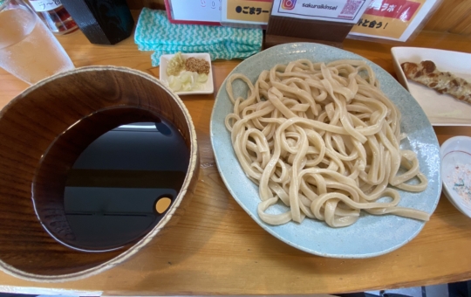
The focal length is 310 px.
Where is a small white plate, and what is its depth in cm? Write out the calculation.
Pixel: (197, 55)
Edges: (160, 63), (214, 85)
Apparent size = √((214 - 160)² + (85 - 63)²) = 58 px
Physical size ≈ 7.2 cm
Depth = focal length · physical size / apparent size = 310 · 7.2 / 58 = 38.5 cm
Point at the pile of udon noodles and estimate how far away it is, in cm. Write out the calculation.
Pixel: (323, 143)
Edges: (227, 87), (429, 215)
Apparent size = √((429 - 227)² + (215 - 87)²) = 239 px
Physical size ≈ 27.2 cm
Depth = focal length · physical size / apparent size = 310 · 27.2 / 239 = 35.3 cm
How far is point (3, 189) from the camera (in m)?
0.248
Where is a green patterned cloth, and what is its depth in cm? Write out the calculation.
Pixel: (194, 37)
Edges: (135, 32), (261, 45)
Apparent size = √((261 - 135)² + (45 - 32)²) = 127 px
Physical size ≈ 16.8 cm
Depth = focal length · physical size / apparent size = 310 · 16.8 / 127 = 41.0 cm
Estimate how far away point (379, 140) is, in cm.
35.3
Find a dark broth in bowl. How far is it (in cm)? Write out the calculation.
Pixel: (110, 177)
Edges: (44, 226), (176, 130)
Apparent size = √((176 - 44)² + (226 - 130)²) = 163 px
Physical size ≈ 15.3 cm
Depth = focal length · physical size / apparent size = 310 · 15.3 / 163 = 29.1 cm
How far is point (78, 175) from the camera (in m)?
0.291
